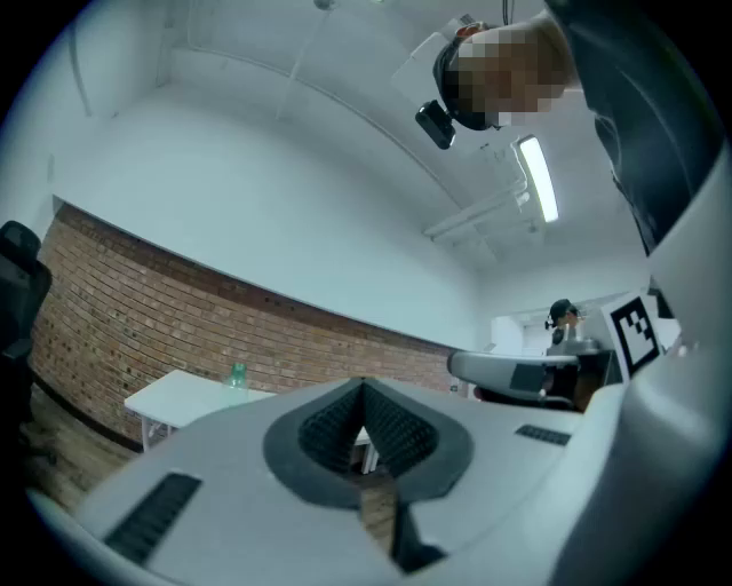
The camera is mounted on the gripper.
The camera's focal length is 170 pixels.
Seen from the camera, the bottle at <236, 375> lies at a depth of 617 mm.
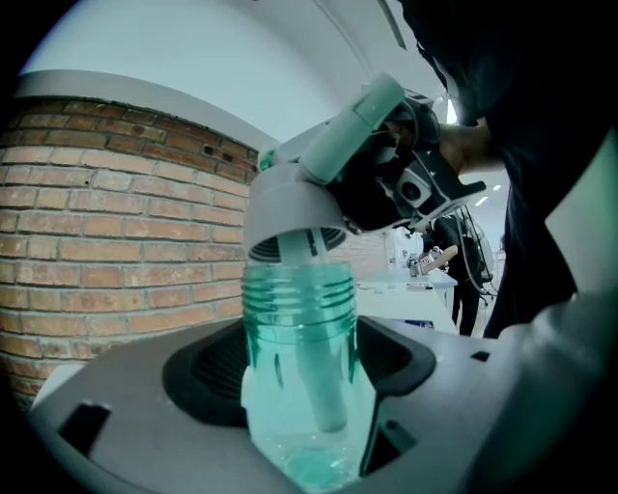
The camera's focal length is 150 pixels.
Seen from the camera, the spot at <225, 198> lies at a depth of 442 mm.
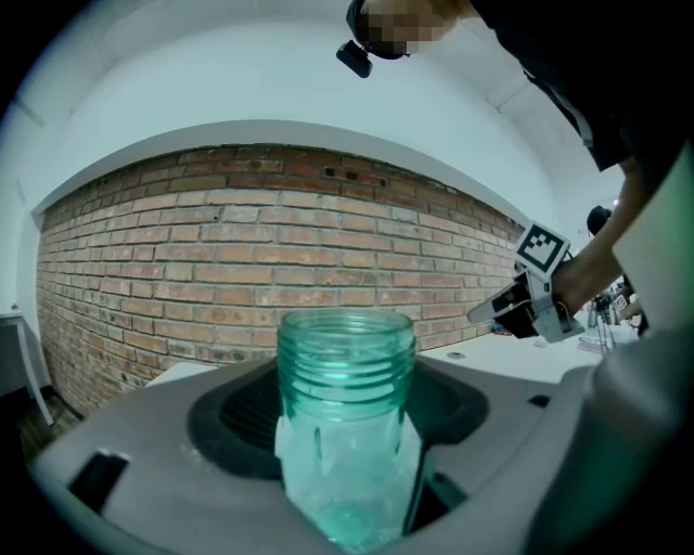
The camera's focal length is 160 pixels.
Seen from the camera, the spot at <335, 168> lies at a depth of 494 mm.
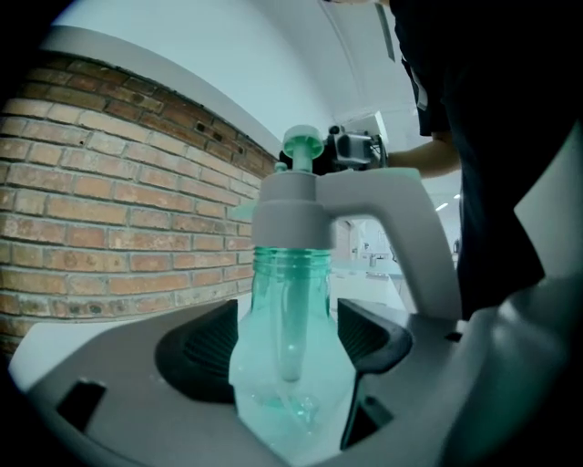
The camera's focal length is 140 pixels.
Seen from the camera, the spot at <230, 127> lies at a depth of 474 mm.
